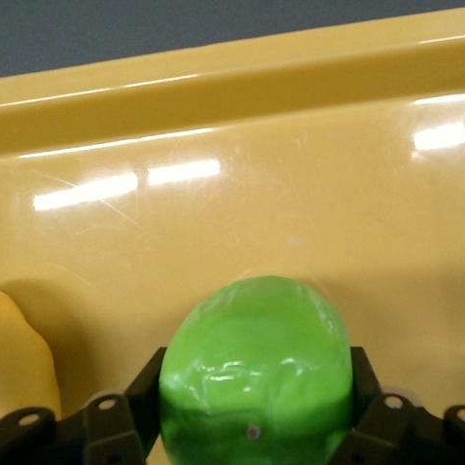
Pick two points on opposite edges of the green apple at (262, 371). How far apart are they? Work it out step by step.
Real size ≈ 6.4 cm
Edge pixels: (160, 371), (352, 371)
Apparent size = 352 - 160 = 192 px
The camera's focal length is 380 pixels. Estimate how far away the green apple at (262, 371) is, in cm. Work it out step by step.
Distance from the camera = focal length * real size / apparent size = 380 * 6.4 / 192 = 12.7 cm
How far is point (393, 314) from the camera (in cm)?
17.8
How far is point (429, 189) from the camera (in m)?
0.18
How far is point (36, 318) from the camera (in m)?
0.18
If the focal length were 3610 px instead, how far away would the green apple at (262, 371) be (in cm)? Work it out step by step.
Distance from the camera = focal length * real size / apparent size = 3610 * 6.4 / 192 = 120.3 cm
